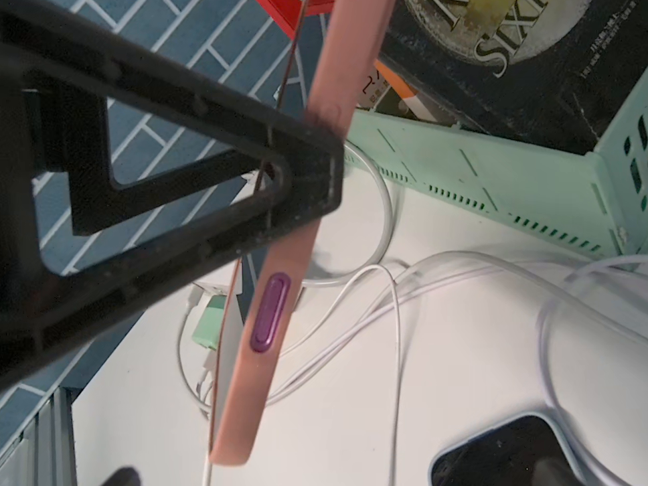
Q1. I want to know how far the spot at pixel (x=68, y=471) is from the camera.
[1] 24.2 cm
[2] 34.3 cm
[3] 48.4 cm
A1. [3]

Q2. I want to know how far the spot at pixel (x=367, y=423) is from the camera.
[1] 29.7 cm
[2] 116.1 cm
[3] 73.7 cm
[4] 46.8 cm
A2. [1]

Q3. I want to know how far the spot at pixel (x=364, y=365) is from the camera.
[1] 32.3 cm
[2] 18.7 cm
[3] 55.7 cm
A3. [1]

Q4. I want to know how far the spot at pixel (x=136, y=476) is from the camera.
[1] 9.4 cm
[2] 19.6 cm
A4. [1]

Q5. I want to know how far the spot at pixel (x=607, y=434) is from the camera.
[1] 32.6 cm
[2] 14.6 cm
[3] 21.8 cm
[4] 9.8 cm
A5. [3]

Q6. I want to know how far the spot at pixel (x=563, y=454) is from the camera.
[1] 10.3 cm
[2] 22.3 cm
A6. [2]

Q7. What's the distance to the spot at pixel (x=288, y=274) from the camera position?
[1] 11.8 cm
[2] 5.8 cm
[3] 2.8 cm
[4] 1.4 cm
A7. [1]

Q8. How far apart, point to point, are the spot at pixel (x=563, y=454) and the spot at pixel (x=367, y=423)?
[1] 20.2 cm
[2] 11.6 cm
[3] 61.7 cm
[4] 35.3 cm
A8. [2]

